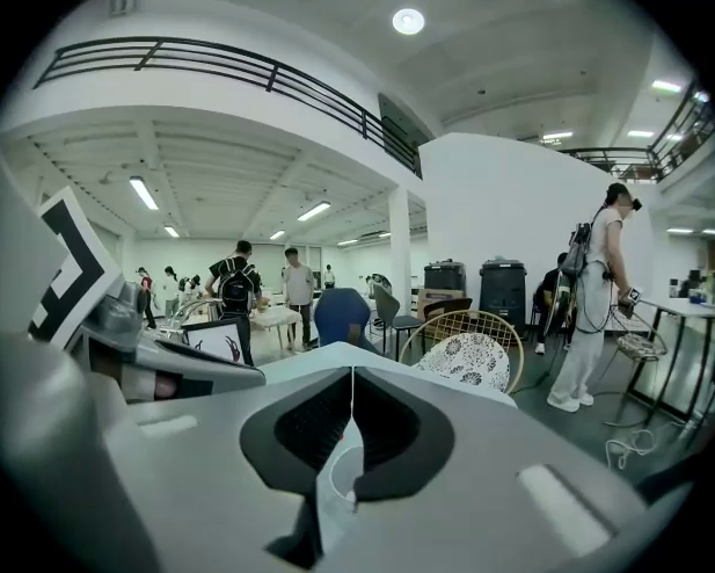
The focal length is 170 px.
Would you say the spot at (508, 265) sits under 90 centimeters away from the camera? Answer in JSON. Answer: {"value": false}
